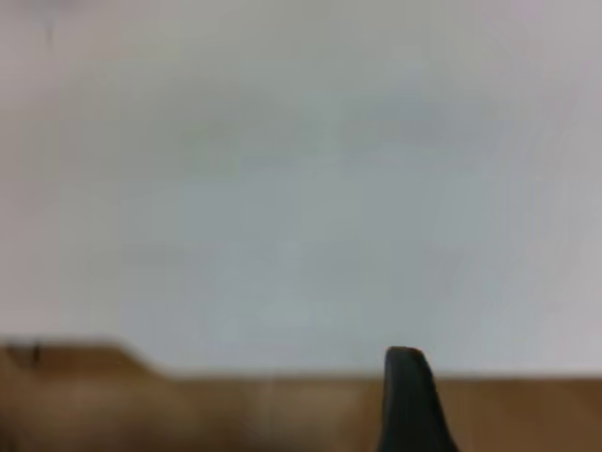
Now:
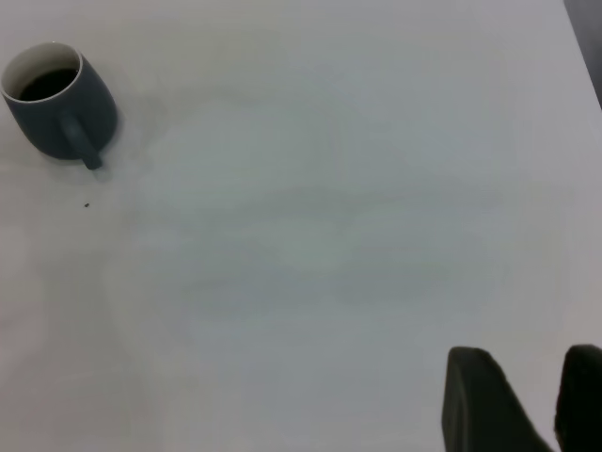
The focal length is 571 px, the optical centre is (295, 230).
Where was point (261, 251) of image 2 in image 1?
[263, 111]
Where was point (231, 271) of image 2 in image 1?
[230, 133]
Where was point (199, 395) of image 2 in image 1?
[197, 266]
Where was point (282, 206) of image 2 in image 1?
[288, 57]
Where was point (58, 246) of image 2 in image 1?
[33, 95]
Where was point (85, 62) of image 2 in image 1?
out of view
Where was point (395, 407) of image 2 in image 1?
[401, 285]
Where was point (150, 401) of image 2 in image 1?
[146, 271]
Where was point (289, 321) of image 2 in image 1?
[292, 192]
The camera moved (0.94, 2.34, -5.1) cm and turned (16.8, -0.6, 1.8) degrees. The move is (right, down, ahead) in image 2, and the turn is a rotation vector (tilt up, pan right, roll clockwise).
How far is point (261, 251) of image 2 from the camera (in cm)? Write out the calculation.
In image 1: (263, 111)
Lens distortion: small
Corrected for the turn = (263, 111) rotated by (-16.8, 0.6, -1.8) degrees = (268, 281)
Disparity in y = 281 − 251 = 30 px
Pixels from centre = 281 − 230 = 51 px
Depth = (focal length × move down − pixels from centre × move ahead) ÷ disparity = (571 × 2.34 − 51 × (-5.1)) ÷ 30 = (1336.14 − (-260.1)) ÷ 30 = 1596.24 ÷ 30 = 53.2 cm
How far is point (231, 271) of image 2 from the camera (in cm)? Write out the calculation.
In image 1: (230, 133)
Lens distortion: small
Corrected for the turn = (230, 133) rotated by (-16.8, 0.6, -1.8) degrees = (236, 304)
Disparity in y = 304 − 271 = 33 px
Pixels from centre = 304 − 230 = 74 px
Depth = (focal length × move down − pixels from centre × move ahead) ÷ disparity = (571 × 2.34 − 74 × (-5.1)) ÷ 33 = (1336.14 − (-377.4)) ÷ 33 = 1713.54 ÷ 33 = 51.9 cm
